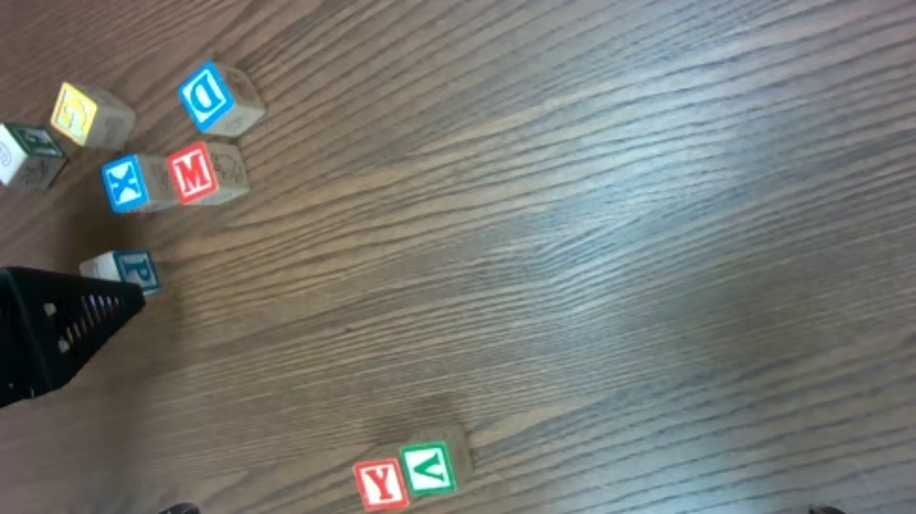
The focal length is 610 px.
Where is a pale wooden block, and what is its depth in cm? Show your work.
Location: (93, 117)
Edges: (85, 145), (103, 91)
Size in the image = √((103 − 85)² + (145 − 91)²) = 57 px
Real size ≈ 3.6 cm
Distance from the camera = focal length × real size / size in the image = 610 × 3.6 / 57 = 38.5 cm
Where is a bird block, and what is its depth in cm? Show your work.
Location: (217, 93)
Edges: (191, 118), (249, 83)
Size in the image = √((249 − 191)² + (118 − 83)²) = 68 px
Real size ≈ 3.9 cm
Distance from the camera = focal length × real size / size in the image = 610 × 3.9 / 68 = 35.0 cm
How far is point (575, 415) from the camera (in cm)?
35.1
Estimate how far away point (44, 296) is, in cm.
31.5
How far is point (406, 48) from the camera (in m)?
0.343
